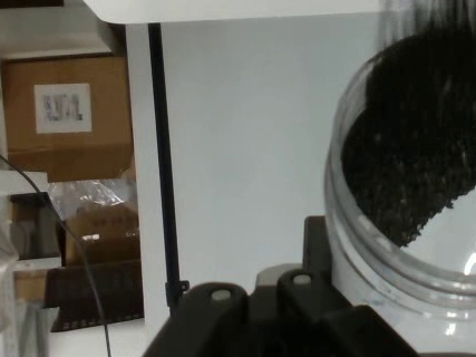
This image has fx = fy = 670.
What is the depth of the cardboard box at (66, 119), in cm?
129.0
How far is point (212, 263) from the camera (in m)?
1.136
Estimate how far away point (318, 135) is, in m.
1.142
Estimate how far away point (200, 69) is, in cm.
113.5
